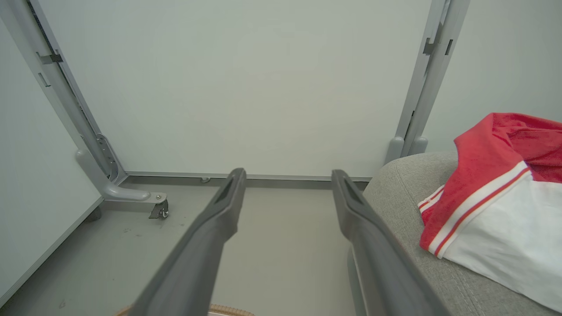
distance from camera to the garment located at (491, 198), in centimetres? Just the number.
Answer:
20
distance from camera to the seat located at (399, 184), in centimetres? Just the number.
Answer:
34
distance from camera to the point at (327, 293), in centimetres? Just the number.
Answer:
50
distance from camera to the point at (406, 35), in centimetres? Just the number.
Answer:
49
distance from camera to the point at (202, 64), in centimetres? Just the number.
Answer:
56
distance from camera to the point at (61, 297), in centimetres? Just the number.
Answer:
50
